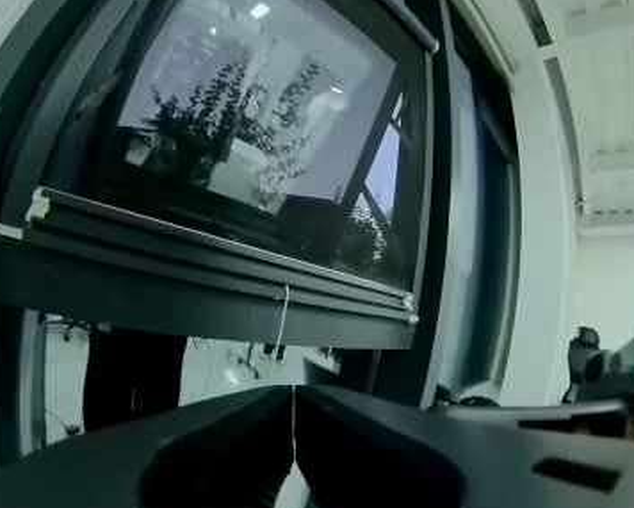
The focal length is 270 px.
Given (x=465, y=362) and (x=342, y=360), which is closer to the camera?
(x=342, y=360)

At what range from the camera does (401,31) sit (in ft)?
1.988

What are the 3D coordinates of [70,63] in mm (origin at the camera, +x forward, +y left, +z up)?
(185, 265, 211)

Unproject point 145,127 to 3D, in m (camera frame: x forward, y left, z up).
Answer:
(0.262, 0.200, 0.150)

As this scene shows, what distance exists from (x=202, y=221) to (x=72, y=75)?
0.757 feet

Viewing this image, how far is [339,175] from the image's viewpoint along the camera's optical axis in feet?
1.490

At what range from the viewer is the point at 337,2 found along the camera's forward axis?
46.5 centimetres

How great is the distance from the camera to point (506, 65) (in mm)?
1176

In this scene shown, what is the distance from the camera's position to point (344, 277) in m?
0.446

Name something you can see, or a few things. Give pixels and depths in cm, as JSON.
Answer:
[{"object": "bar", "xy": [198, 261], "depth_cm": 29.6}]

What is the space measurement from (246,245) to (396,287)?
329 millimetres

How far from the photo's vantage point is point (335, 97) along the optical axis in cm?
45.3

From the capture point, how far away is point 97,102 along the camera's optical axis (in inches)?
8.80

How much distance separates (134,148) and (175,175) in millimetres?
58

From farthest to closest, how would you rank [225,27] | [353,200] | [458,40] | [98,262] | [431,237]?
[458,40]
[431,237]
[353,200]
[225,27]
[98,262]

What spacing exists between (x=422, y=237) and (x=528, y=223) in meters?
0.949

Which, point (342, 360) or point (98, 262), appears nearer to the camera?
point (98, 262)

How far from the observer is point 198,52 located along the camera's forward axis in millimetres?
297
